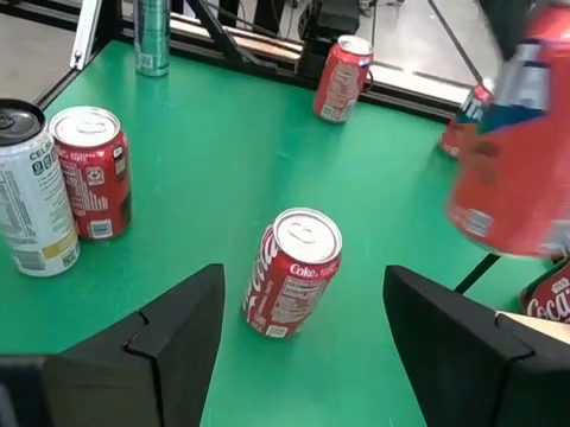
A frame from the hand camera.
Q: How far back from the lens is the spot at (x=70, y=281)? Reply in plain English.
A: Seen from the camera, the spot at (x=70, y=281) lies at a depth of 35.3 cm.
Q: Work out how far the spot at (x=283, y=291) is from the camera's viewpoint. Reply in plain English.
A: The spot at (x=283, y=291) sits 29.9 cm from the camera.
Q: What's the depth to the spot at (x=476, y=275)? Reply in plain English.
A: The spot at (x=476, y=275) has a depth from the camera of 35.1 cm.
